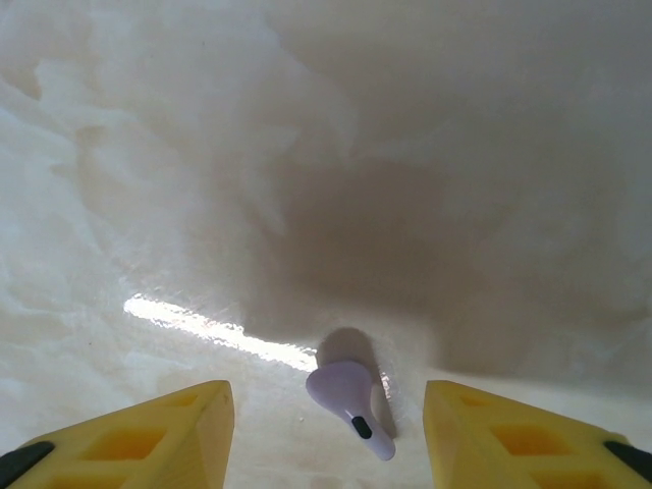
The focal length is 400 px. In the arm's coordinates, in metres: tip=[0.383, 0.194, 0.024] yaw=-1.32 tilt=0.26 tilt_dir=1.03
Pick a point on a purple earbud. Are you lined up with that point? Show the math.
Purple earbud: pixel (349, 402)
Going straight down, the gripper lands at: (332, 389)
Offset right in the picture: about 0.005 m
Offset up in the picture: about -0.002 m
Picture right, in the arm's axes = (cos(yaw), sin(yaw)) = (cos(-1.32), sin(-1.32)) = (0.248, -0.969)
Picture up, in the arm's axes = (-sin(yaw), cos(yaw)) = (0.969, 0.248)
Move = offset right * picture right + offset up * picture up = 0.005 * (0.248, -0.969) + (-0.002) * (0.969, 0.248) = (-0.001, -0.005) m
New position = tip + move = (0.383, 0.194) + (-0.001, -0.005) = (0.382, 0.189) m
Length of the move = sqrt((-0.001)^2 + (-0.005)^2) = 0.005 m
Lined up (within 0.02 m)? 0.005 < 0.02, so yes
